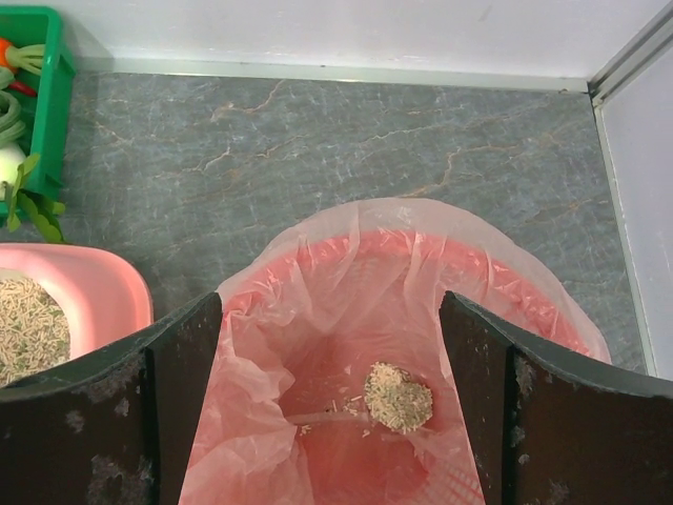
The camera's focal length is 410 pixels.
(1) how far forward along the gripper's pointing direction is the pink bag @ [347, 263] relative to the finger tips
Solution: 2.7 inches
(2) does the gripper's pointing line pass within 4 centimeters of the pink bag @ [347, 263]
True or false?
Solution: false
